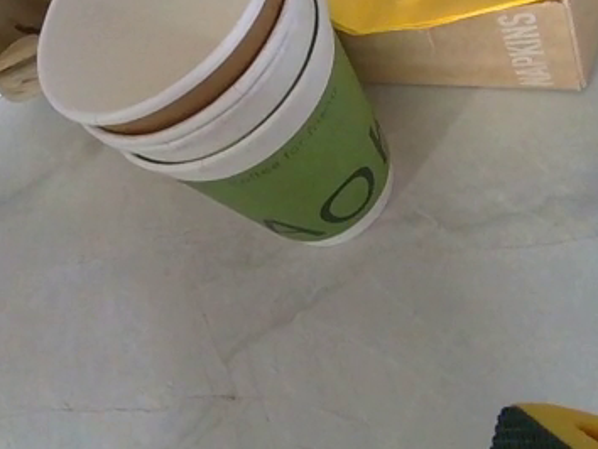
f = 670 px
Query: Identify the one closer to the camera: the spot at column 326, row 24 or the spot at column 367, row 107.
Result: the spot at column 326, row 24
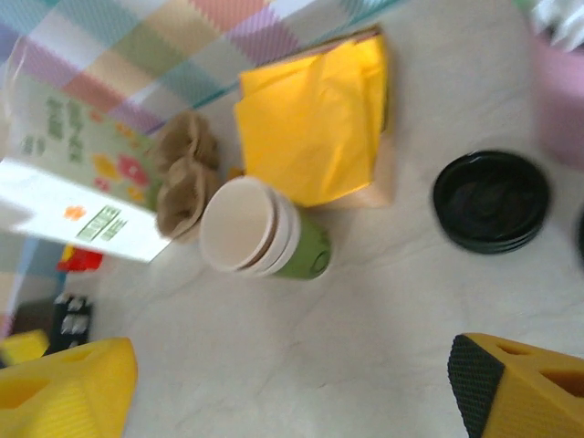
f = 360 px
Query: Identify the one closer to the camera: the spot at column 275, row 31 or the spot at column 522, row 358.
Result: the spot at column 522, row 358
